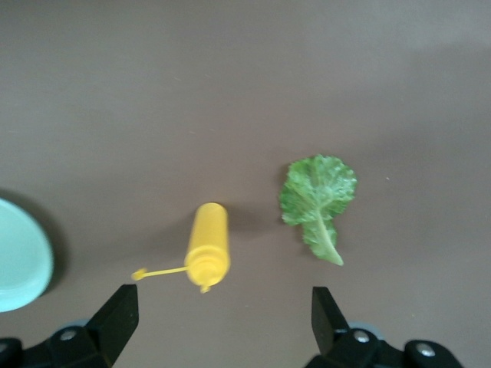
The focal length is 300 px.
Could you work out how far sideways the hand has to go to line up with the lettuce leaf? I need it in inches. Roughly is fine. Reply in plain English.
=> Measured sideways from the fingers, the position of the lettuce leaf is 5 inches to the right.
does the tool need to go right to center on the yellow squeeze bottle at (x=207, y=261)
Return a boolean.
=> False
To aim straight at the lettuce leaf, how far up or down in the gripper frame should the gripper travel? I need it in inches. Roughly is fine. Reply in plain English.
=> In gripper coordinates, the vertical delta from the gripper's pointing axis to the lettuce leaf is 1 inch up.
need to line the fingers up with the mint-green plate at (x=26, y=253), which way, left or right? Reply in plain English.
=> The lateral correction needed for the mint-green plate is to the left.
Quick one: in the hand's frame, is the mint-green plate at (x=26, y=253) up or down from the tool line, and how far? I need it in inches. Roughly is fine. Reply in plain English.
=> The up/down offset of the mint-green plate at (x=26, y=253) from the tool axis, in the end effector's frame, is 3 inches down.
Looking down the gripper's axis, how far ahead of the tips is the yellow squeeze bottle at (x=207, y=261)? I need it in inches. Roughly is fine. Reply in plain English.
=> Projected onto the approach axis, the distance from the fingertips to the yellow squeeze bottle at (x=207, y=261) comes to 6 inches.
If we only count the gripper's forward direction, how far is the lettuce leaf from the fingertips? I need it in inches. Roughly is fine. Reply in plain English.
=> In the pointing direction, the distance still to close between the jaws and the lettuce leaf is 11 inches.
